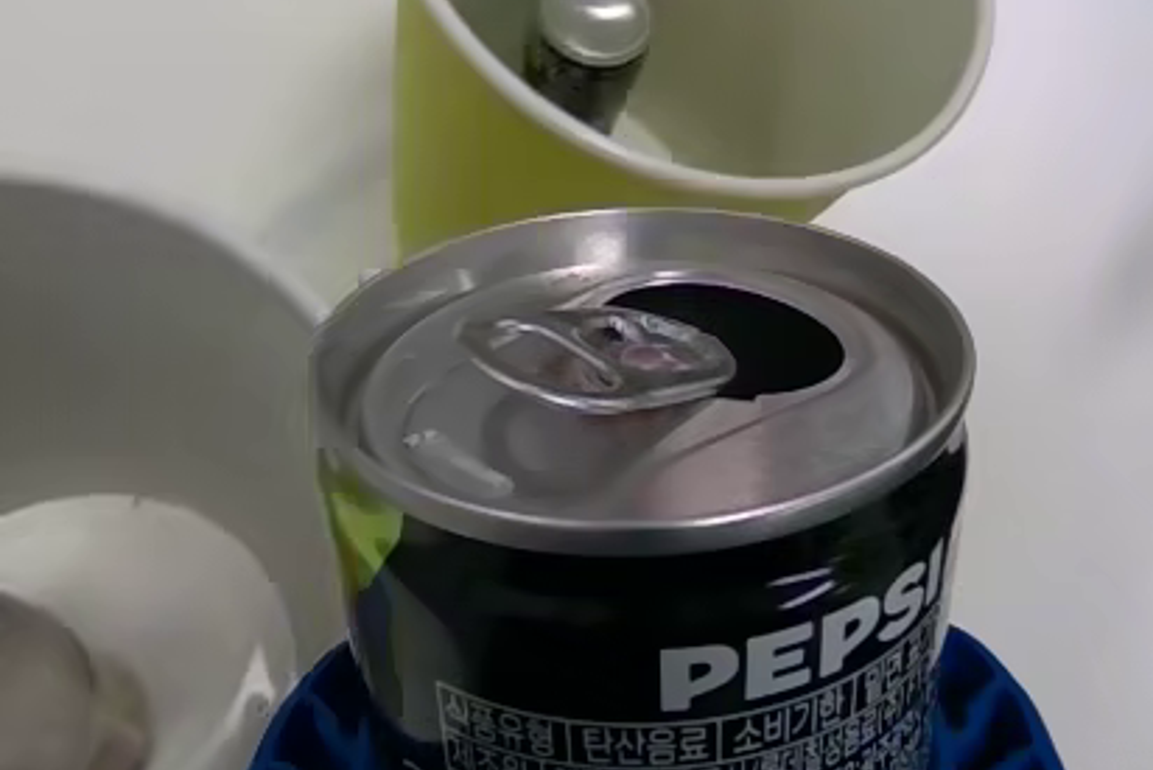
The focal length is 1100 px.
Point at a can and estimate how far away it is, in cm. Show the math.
Pixel: (589, 40)
Endpoints: (536, 20), (639, 65)
Span in the image = sqrt((639 - 536)^2 + (65 - 20)^2) = 112 px
Real span ≈ 4.6 cm
Depth = focal length * real span / span in the image = 1100 * 4.6 / 112 = 45.2 cm
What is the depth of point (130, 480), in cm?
44.0
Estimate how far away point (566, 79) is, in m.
0.460
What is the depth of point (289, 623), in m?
0.439
